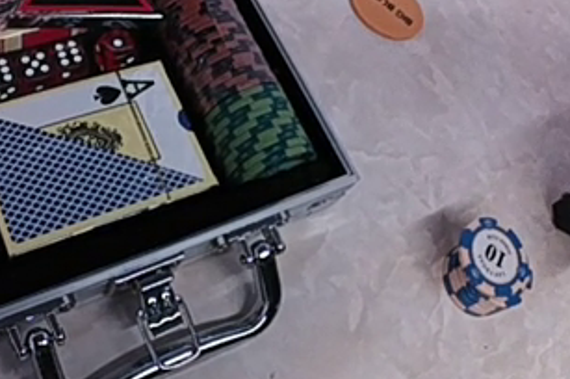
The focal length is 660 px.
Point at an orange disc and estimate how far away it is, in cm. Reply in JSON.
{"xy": [385, 4], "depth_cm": 38.3}
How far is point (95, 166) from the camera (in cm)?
25.1
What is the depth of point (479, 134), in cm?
37.1
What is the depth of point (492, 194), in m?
0.356
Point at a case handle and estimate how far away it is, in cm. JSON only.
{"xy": [177, 340], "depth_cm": 24.6}
